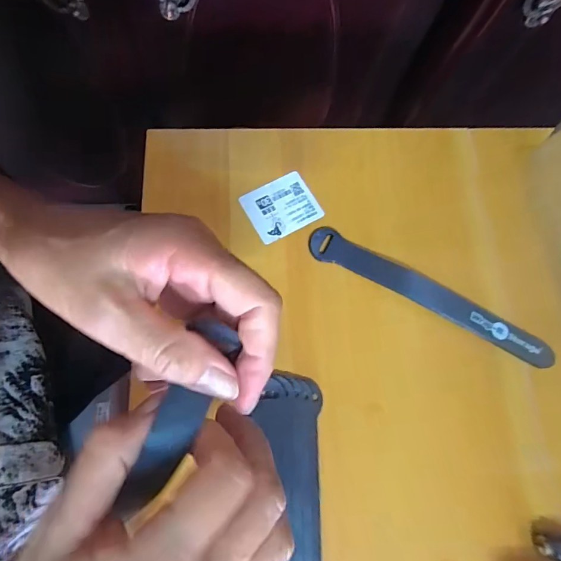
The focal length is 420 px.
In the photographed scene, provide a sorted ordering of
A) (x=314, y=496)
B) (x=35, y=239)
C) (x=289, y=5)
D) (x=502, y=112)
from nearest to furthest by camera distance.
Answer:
1. (x=35, y=239)
2. (x=314, y=496)
3. (x=289, y=5)
4. (x=502, y=112)

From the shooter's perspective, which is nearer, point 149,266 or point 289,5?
point 149,266

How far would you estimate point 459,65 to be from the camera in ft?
1.554

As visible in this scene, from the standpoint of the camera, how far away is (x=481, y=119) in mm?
526

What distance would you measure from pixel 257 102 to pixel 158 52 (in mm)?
143

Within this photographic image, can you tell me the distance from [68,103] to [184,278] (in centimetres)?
49.8

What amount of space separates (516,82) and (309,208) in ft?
1.010

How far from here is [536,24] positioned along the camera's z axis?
1.386 feet

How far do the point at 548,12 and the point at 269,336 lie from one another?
0.457m

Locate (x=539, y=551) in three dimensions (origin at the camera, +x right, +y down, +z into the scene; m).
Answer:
(0.167, 0.176, 0.309)

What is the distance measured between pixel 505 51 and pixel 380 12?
0.454ft

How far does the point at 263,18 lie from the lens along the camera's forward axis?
434 mm

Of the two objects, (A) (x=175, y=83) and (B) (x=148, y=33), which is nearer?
(B) (x=148, y=33)

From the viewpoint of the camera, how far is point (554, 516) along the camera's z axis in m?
0.320

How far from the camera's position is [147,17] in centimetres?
42.5

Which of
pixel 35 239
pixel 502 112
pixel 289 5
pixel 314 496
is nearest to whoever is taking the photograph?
pixel 35 239

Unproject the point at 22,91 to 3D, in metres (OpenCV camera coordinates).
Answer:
(-0.337, -0.247, 0.495)

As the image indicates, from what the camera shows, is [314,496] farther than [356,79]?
No

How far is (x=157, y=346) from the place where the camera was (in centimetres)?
15.5

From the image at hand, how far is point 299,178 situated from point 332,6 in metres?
0.207

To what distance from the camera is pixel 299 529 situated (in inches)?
11.68

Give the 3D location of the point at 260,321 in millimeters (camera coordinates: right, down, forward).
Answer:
(-9, 15, 164)

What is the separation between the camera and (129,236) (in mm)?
157
